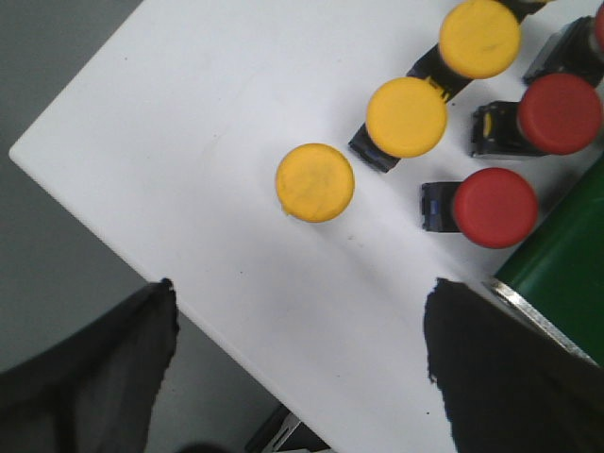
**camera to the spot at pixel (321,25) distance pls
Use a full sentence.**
Relative to the camera, the spot at pixel (321,25) sits at a depth of 29.4 centimetres.

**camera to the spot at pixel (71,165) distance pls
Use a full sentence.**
Relative to the camera, the spot at pixel (71,165) sits at a depth of 29.3 centimetres.

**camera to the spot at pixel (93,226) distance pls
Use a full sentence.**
Relative to the camera, the spot at pixel (93,226) sits at a depth of 29.4 centimetres.

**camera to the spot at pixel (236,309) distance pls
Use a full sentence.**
Relative to the camera, the spot at pixel (236,309) sits at a depth of 29.2 centimetres.

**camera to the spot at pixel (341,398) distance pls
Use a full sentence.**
Relative to the camera, the spot at pixel (341,398) sits at a depth of 29.0 centimetres.

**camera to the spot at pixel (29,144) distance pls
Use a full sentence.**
Relative to the camera, the spot at pixel (29,144) sits at a depth of 29.3 centimetres.

